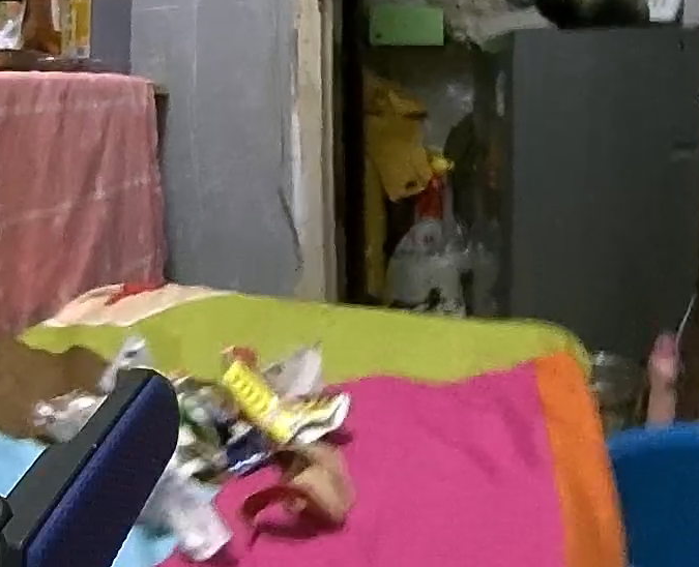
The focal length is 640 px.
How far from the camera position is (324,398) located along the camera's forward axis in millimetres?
358

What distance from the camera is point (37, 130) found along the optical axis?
0.577m

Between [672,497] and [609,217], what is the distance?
2.819ft

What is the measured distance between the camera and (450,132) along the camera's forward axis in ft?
6.047

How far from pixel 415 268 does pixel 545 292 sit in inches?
22.21

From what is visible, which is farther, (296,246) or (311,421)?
(296,246)

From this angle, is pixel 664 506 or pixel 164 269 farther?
pixel 164 269

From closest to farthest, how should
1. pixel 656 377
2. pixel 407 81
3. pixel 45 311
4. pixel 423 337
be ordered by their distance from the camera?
pixel 423 337
pixel 45 311
pixel 656 377
pixel 407 81

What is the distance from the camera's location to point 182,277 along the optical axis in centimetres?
100.0

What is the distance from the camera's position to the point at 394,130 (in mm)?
1820

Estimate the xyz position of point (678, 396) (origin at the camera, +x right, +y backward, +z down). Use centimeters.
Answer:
(64.0, -113.3, 24.5)

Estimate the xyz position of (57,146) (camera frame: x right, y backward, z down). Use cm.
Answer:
(-31.3, -61.4, -13.3)

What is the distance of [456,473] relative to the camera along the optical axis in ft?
1.045

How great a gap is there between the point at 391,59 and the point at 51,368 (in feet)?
5.807

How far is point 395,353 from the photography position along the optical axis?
468mm

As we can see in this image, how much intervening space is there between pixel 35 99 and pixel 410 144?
4.528ft

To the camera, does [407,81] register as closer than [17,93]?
No

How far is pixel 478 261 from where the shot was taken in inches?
67.80

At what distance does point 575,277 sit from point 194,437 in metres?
1.121

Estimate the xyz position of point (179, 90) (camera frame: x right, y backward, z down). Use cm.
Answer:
(-26.7, -92.3, -28.6)

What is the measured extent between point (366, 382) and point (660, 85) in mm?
1096

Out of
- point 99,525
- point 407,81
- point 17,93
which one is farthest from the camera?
point 407,81

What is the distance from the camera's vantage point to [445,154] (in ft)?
6.254
